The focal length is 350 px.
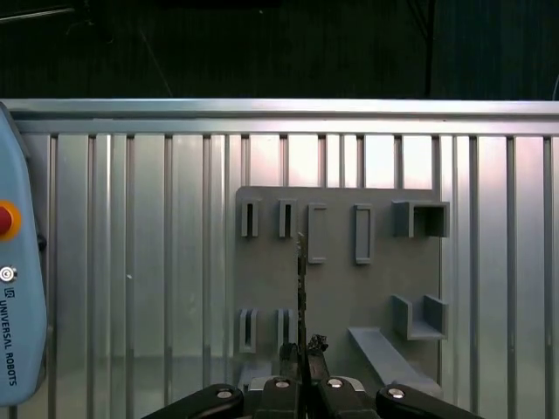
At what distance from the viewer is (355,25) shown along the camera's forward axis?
45.24 inches

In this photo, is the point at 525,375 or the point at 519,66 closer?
the point at 525,375

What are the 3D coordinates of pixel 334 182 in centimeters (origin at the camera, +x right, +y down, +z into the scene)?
(5.7, -3.2, 35.4)

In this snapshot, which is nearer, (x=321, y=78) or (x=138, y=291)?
(x=138, y=291)

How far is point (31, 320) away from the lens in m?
0.315

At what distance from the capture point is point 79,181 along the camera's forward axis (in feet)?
1.149

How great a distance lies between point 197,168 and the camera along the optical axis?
35.3 cm

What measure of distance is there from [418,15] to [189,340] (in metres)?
1.177

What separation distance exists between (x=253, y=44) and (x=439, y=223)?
1.020 m

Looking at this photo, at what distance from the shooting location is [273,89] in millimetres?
1133

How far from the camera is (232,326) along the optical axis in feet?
1.154

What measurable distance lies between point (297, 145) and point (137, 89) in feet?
3.165

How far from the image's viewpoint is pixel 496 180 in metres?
0.358

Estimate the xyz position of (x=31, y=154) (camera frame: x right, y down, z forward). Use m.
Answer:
(-0.251, -0.061, 0.348)

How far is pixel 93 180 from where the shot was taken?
35.3cm

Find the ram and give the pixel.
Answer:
[301,278]

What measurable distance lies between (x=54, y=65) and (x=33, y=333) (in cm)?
111.0
